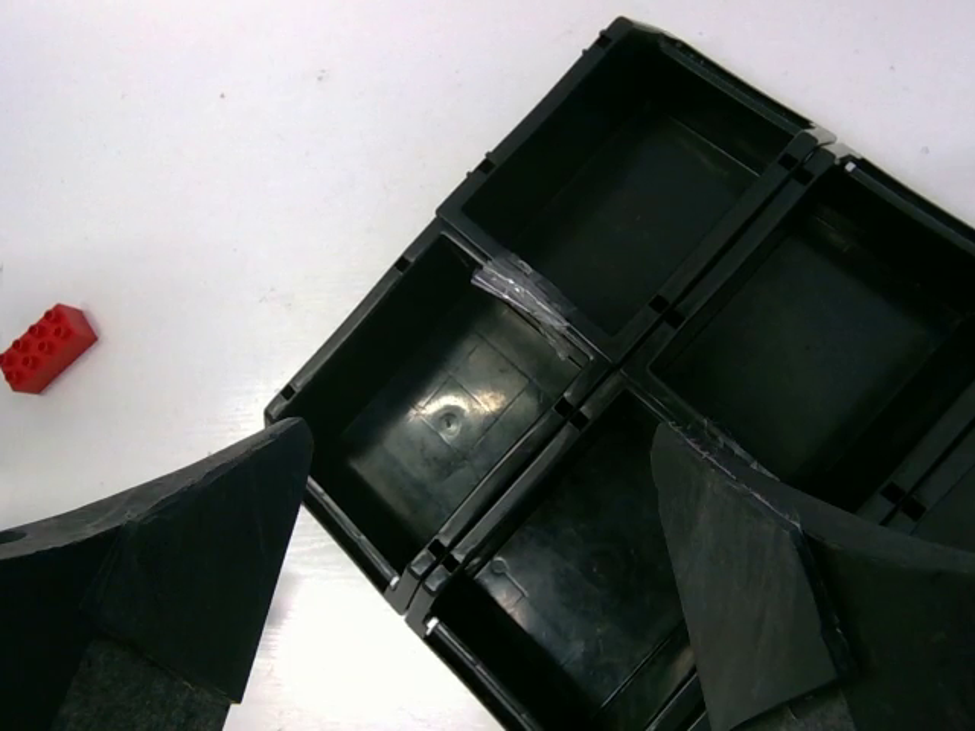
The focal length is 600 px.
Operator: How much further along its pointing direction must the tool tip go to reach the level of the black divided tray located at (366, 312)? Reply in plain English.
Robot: 5.2 in from the fingertips.
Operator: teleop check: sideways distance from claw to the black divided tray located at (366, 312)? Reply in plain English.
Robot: From here, 2.5 in left.
